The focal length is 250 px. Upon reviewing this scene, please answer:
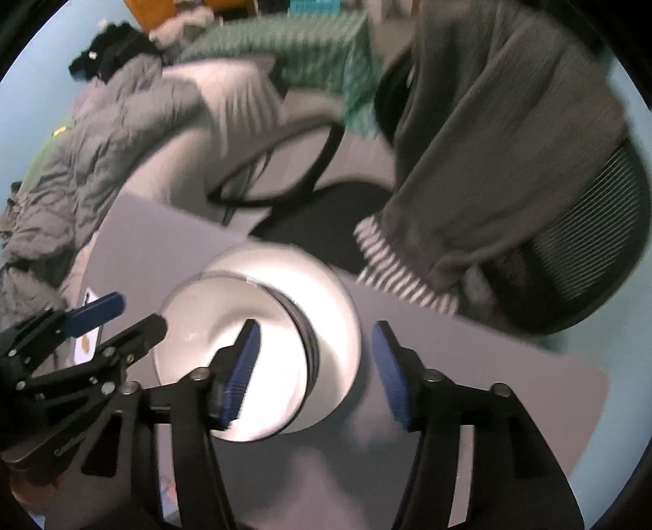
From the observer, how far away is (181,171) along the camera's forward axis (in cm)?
67.3

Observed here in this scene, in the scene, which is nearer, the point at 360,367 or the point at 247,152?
the point at 360,367

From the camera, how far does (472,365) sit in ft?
0.705

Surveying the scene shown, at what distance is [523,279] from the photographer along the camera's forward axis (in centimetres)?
27.9

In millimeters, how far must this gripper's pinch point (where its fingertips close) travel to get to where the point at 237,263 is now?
126

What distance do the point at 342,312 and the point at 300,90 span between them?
4.543 ft

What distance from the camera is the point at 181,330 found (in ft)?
0.505

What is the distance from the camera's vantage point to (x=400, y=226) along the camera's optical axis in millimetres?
449

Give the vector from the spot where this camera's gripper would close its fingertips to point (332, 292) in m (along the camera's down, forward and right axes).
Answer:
(-0.014, 0.073, 0.011)

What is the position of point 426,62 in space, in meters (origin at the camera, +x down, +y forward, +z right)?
(-0.243, 0.208, 0.131)

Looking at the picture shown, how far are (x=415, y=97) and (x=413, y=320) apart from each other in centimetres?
28.3

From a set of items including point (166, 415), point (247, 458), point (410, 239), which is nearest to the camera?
point (166, 415)

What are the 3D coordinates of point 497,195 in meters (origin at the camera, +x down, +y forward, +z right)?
(-0.090, 0.256, 0.234)

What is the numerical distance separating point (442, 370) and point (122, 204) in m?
0.506

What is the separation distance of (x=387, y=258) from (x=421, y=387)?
38.9cm

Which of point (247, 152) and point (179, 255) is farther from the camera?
point (247, 152)

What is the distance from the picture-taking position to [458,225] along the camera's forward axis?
34.3 centimetres

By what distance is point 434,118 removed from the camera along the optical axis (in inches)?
10.73

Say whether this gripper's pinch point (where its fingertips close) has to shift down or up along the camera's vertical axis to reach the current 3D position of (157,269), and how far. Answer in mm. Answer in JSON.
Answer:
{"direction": "up", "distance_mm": 31}

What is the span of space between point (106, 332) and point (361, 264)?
45.7 cm

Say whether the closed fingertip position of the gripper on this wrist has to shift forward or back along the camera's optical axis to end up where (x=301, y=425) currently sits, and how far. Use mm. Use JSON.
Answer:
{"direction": "forward", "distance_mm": 49}

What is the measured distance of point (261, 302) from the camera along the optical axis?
0.162 meters

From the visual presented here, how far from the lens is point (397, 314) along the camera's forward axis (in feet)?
0.776

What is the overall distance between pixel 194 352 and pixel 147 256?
8.06 inches

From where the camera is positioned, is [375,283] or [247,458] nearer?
[247,458]

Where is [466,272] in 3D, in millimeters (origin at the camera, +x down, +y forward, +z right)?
(15, 423, 288)

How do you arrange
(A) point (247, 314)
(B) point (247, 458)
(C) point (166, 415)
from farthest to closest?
1. (B) point (247, 458)
2. (A) point (247, 314)
3. (C) point (166, 415)
